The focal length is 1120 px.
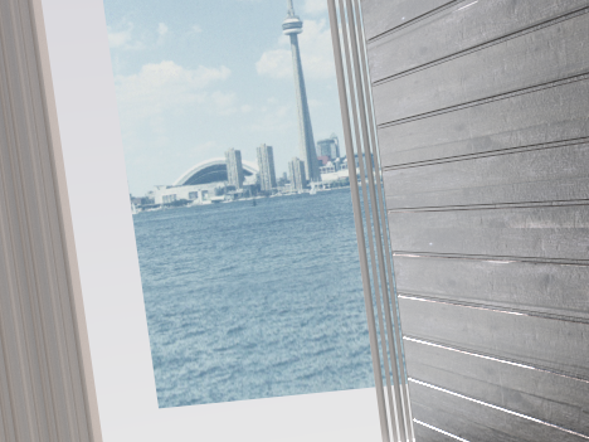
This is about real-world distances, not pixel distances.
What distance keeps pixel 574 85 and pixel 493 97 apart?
1.23ft

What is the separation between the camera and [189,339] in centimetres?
3448

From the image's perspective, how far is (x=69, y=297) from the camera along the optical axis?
353cm

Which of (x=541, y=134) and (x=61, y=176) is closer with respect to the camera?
(x=541, y=134)

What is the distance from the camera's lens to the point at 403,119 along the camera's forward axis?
10.2ft

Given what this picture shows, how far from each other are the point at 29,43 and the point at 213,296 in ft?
101

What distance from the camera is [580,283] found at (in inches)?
90.3

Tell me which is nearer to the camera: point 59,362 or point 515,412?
point 515,412

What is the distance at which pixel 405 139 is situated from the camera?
3.12 m

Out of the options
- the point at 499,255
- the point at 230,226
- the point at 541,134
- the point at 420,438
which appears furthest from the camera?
the point at 230,226

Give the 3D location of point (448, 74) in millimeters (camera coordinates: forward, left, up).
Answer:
(2793, -388, 368)

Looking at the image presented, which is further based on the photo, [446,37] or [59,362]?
[59,362]

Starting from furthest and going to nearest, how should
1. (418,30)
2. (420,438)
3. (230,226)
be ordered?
1. (230,226)
2. (420,438)
3. (418,30)

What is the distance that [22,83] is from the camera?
3.50 meters

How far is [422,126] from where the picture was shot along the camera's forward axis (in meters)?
3.00

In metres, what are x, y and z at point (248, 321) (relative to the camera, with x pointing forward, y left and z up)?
(34.03, 1.36, -3.04)

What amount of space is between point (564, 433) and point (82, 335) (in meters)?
1.68

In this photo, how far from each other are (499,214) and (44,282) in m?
1.56

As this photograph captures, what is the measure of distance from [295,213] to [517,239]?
31.0 m

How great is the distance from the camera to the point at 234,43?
33.6 metres

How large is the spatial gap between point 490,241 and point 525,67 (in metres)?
0.48

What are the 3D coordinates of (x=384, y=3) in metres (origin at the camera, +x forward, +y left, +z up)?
(3.14, -0.25, 0.61)

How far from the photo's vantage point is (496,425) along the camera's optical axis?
2.79 m
